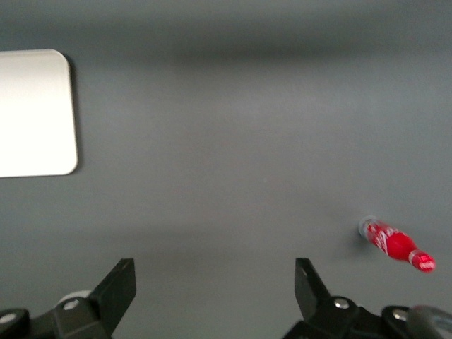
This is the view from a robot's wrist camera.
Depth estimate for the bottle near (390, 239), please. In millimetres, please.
488 mm

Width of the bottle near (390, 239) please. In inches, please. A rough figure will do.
2 in

